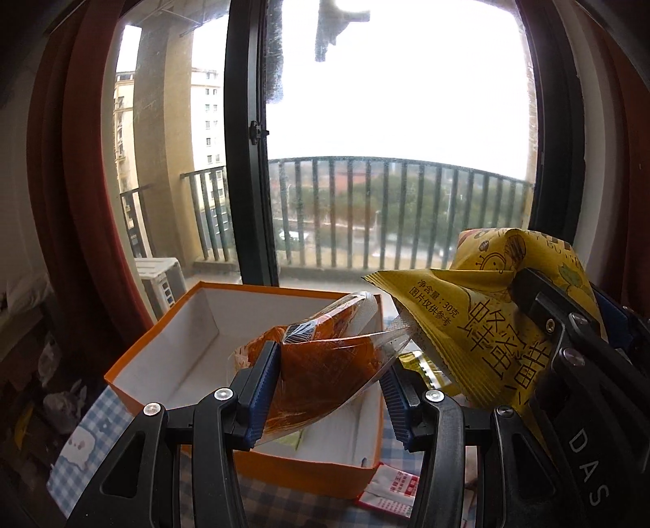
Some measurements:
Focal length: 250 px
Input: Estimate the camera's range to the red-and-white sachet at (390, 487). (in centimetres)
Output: Approximately 19.2 centimetres.
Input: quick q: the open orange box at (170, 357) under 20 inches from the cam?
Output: yep
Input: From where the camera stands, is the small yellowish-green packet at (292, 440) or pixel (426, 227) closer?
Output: The small yellowish-green packet at (292, 440), I think.
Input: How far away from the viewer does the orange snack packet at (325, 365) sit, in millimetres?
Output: Depth: 106 millimetres.
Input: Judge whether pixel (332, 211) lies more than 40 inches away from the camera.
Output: nope
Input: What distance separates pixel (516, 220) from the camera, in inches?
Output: Close to 20.5 inches.
